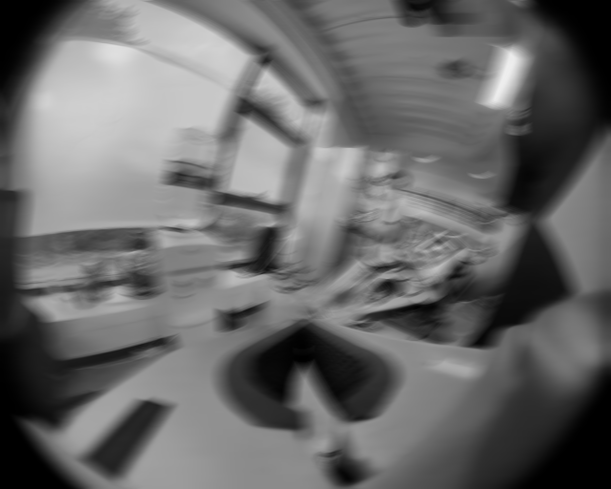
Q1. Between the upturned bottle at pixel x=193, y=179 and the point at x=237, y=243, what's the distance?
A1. 3.5 feet.

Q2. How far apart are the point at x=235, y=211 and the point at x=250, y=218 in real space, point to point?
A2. 0.7 feet.

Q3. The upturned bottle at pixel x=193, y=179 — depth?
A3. 1.5 feet.

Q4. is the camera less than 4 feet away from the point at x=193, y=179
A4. Yes.

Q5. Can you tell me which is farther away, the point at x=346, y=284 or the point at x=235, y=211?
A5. The point at x=235, y=211.

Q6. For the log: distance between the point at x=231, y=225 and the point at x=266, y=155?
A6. 2.6 feet.

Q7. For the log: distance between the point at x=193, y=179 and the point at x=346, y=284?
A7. 2.1 feet.

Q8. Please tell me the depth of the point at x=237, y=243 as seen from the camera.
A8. 4.8 feet.

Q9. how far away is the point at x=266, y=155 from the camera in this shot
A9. 4.2 feet.

